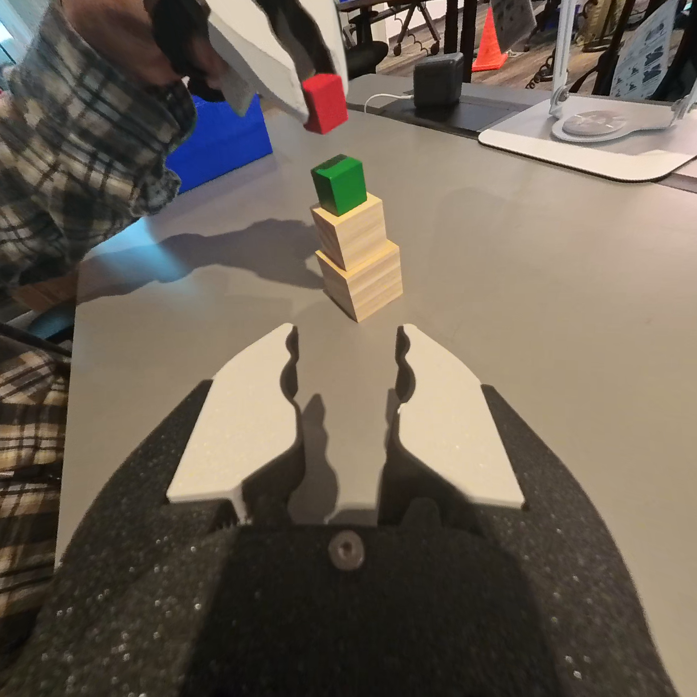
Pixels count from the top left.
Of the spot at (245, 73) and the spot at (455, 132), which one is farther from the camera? The spot at (455, 132).
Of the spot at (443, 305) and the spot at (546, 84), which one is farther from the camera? The spot at (546, 84).
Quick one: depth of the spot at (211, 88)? Around 8.6 inches.
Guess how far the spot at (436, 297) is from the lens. Around 10.1 inches.
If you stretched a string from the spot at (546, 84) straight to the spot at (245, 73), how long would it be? Around 130.0 inches.
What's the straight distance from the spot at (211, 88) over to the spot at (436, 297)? Around 9.3 inches.
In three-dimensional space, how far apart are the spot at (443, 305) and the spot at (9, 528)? Around 15.6 inches.
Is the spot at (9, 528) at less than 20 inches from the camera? Yes.
